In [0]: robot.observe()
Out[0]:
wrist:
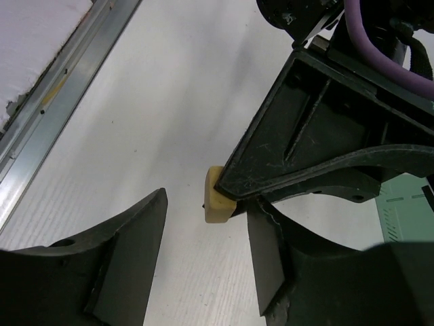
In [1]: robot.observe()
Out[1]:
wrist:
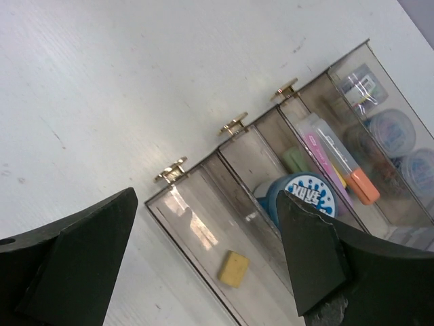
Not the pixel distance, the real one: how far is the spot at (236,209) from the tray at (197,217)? 46 mm
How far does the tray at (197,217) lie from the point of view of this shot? 289 mm
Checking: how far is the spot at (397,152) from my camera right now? 313 mm
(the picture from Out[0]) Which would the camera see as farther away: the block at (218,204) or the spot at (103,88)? the spot at (103,88)
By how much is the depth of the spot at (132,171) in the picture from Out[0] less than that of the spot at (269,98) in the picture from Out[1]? 70 mm
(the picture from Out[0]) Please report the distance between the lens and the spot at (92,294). 66 mm
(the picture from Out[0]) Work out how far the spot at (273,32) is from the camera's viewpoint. 398 mm
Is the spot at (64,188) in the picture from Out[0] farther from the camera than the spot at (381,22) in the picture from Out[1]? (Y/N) N
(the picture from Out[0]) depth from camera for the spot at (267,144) 127 mm
